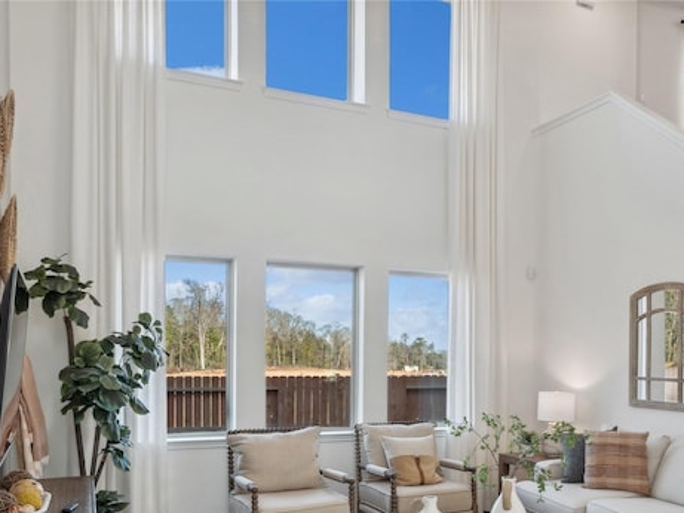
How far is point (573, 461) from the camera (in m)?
5.24
